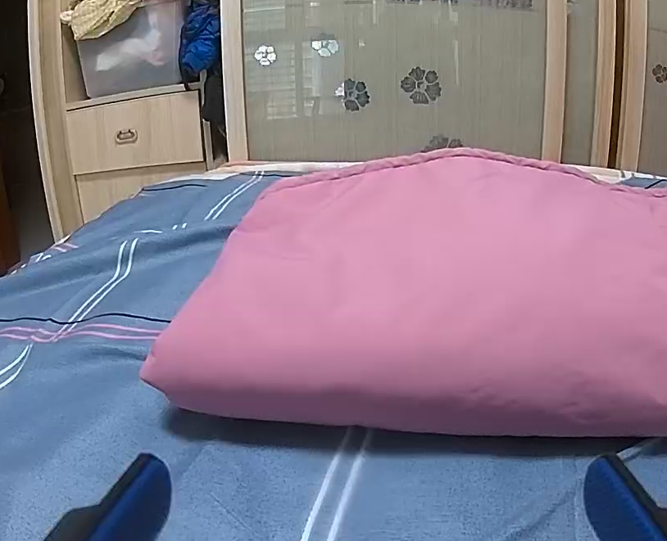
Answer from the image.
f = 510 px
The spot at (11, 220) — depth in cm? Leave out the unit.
209.3

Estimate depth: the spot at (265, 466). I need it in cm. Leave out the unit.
28.2

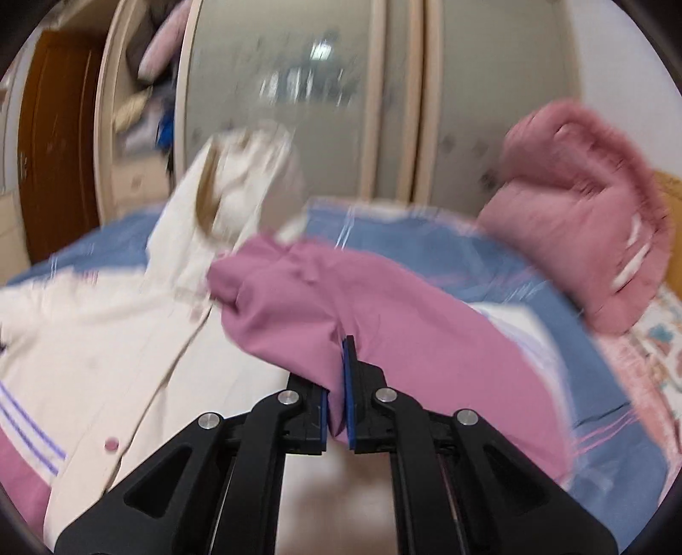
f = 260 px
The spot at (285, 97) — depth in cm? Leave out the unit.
79.2

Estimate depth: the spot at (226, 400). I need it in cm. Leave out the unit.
19.1

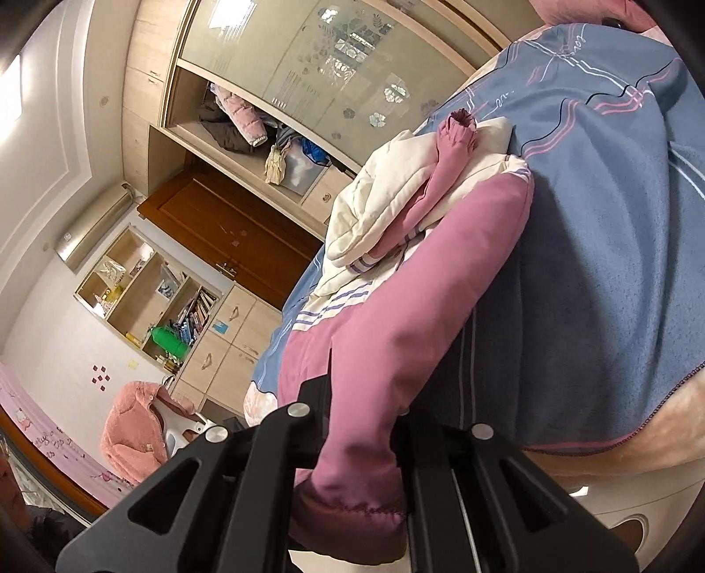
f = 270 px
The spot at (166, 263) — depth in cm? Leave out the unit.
194.3

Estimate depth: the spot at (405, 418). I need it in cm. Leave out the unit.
7.5

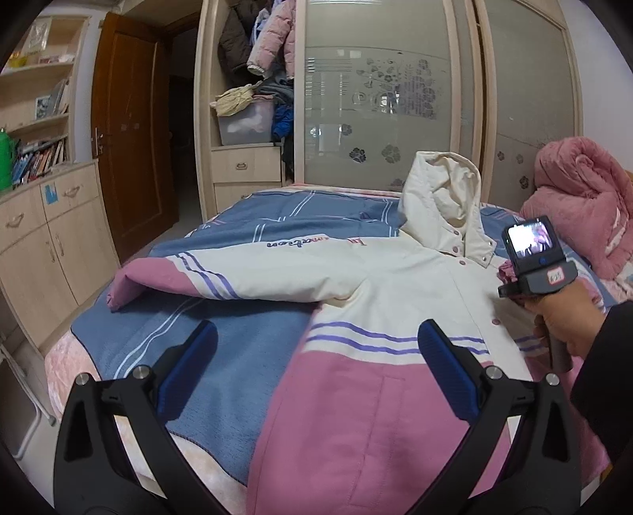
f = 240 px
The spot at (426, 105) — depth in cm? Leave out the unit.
93.0

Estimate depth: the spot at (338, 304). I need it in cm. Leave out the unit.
30.8

